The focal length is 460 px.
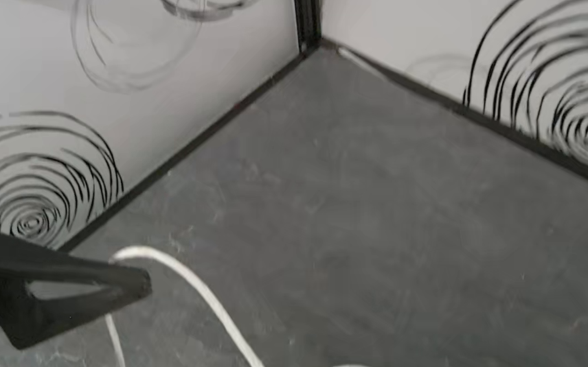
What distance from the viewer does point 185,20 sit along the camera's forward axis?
63.4cm

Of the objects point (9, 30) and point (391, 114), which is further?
point (391, 114)

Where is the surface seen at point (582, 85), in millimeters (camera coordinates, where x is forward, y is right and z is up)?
(589, 310, 102)

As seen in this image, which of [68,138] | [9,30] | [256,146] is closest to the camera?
[9,30]

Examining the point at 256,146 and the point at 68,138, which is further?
the point at 256,146

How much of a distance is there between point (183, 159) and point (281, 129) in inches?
5.89

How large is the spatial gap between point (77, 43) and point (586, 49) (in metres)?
0.57

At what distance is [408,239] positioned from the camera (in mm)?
561

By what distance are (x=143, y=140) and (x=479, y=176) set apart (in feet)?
1.49

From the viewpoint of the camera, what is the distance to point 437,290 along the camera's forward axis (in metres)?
0.52

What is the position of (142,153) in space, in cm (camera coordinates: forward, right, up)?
(68.7, -23.9, 4.4)

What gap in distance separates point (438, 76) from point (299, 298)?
0.38 m

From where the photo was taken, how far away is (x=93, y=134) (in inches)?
23.92

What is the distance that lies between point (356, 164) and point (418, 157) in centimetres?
7.5

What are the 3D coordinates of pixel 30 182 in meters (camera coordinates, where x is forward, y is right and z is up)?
(0.569, -0.358, 0.001)

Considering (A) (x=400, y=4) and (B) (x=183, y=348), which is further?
(A) (x=400, y=4)

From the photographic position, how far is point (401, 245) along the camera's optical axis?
556mm

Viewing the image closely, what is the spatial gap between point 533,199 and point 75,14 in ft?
1.85

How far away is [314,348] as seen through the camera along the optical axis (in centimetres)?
49.3

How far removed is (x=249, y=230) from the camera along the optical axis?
0.58m

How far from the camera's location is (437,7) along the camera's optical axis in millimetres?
657

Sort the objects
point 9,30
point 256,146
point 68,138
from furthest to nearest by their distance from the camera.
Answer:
point 256,146 → point 68,138 → point 9,30

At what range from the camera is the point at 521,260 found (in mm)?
538
